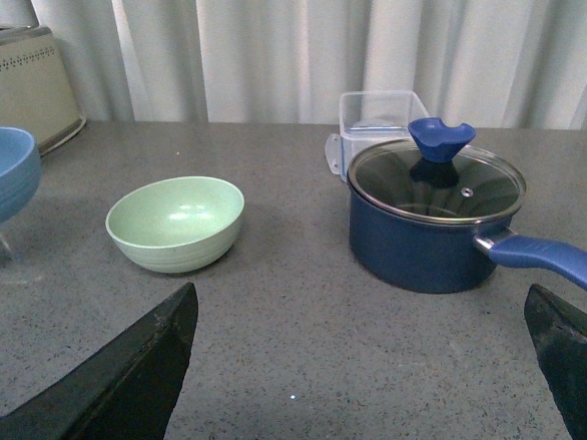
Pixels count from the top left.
Operator: Taking the green bowl located at 174,225 as the reference point, is the blue bowl located at 21,171 to the right or to the left in the picture?
Robot: Left.
Operator: If the gripper travels 100 mm the way it's pointing, do its fingertips stop short of the point level with the blue bowl located at 21,171? Write 1 for yes and 0 for no.
Robot: 1
Operator: Would going 100 mm forward leave the gripper's fingertips short of the green bowl located at 174,225? Write 1 for yes and 0 for no.
Robot: 1
